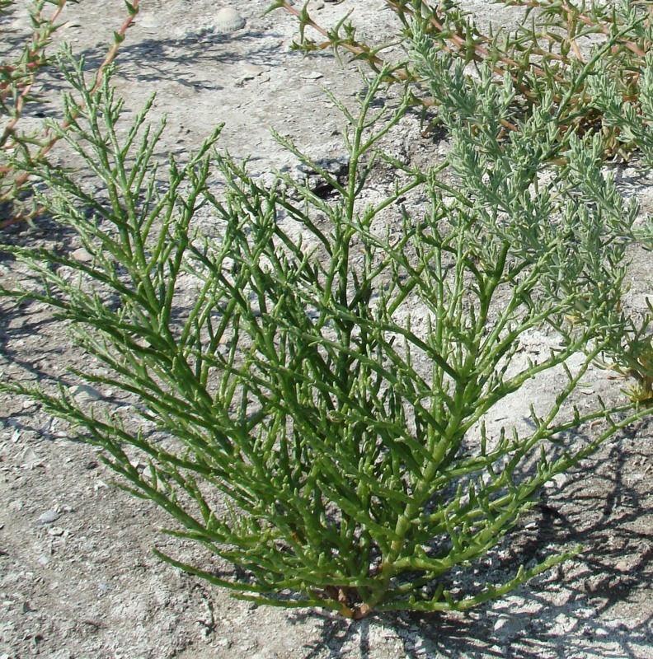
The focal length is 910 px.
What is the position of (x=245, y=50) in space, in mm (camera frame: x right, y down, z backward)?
(-310, -1065, -3469)

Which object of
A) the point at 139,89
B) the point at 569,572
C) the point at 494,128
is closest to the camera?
the point at 494,128

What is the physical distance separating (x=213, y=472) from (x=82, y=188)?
1.51 m

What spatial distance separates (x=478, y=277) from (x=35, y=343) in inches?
51.0

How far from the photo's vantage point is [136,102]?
3145 mm

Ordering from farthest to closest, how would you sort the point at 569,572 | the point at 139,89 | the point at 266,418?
1. the point at 139,89
2. the point at 266,418
3. the point at 569,572

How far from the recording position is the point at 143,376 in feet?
4.91

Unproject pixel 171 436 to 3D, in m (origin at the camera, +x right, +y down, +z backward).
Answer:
(-0.33, 0.23, -1.93)

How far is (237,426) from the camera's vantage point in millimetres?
1340

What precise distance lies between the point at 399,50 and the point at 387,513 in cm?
227

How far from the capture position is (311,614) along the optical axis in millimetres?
1576

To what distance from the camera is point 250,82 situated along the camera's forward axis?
10.7 ft

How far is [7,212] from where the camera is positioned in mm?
2609

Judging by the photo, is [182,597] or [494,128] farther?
[182,597]

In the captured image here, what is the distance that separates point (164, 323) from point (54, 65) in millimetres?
2153

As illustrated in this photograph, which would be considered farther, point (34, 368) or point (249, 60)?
point (249, 60)

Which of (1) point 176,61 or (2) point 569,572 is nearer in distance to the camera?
(2) point 569,572

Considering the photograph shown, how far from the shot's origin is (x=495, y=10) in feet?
11.4

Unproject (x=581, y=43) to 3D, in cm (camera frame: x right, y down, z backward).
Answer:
(92, -103, -328)

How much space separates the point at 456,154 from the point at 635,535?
0.82 metres

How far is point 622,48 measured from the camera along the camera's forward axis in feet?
7.39

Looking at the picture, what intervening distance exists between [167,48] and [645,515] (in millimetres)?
2611

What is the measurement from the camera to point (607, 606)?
1.54m
